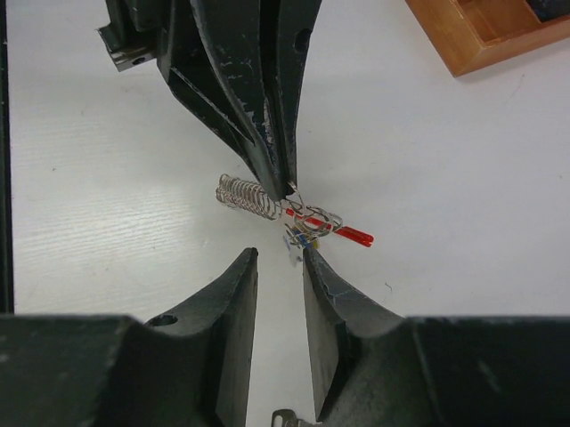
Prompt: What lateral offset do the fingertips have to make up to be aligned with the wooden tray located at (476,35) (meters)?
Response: right: 0.198

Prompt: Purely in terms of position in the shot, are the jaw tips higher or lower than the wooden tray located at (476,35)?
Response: lower

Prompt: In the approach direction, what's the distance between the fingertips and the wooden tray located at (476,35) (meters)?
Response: 0.282

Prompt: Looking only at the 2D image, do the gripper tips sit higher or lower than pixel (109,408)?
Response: higher

